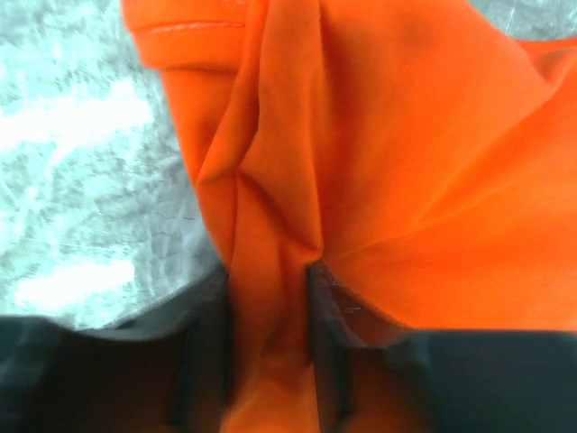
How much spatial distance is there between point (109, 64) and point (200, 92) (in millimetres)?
33

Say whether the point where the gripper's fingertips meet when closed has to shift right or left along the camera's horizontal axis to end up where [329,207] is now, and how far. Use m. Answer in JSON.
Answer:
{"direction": "right", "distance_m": 0.022}

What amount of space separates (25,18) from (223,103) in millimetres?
67

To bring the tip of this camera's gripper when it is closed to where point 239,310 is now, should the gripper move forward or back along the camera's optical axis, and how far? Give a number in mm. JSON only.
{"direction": "back", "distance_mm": 25}

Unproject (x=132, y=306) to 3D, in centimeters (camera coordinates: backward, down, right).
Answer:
(-14.7, 3.7, -6.5)

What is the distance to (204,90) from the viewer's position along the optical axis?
122 millimetres

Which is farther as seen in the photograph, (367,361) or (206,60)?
(206,60)

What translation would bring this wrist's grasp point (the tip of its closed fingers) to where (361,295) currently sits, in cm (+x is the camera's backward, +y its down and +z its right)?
(0.0, 1.5, 3.7)

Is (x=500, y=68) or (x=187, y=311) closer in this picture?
(x=187, y=311)

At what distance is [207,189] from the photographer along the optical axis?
125 millimetres

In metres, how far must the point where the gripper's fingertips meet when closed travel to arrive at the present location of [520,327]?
0.126

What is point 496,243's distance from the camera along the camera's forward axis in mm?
153

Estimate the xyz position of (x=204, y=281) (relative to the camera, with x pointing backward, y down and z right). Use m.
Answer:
(-0.108, 0.019, -0.025)

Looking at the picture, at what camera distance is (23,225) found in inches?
5.05

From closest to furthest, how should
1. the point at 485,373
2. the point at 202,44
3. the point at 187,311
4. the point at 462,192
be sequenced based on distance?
the point at 485,373 < the point at 187,311 < the point at 202,44 < the point at 462,192

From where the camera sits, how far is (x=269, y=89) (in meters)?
0.117

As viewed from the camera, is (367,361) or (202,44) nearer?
(367,361)

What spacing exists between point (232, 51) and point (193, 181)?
47 millimetres

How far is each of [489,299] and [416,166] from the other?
0.078 metres

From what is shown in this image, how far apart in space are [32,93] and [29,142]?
0.017 meters

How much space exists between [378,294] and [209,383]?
83 mm

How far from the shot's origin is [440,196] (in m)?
0.137

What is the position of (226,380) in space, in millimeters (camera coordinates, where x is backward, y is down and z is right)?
(-120, 55, -21)

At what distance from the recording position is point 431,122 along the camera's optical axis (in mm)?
127

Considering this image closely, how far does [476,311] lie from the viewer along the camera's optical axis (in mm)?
161

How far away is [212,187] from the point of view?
125 millimetres

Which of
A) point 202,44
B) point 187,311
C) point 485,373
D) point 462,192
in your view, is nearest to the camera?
point 485,373
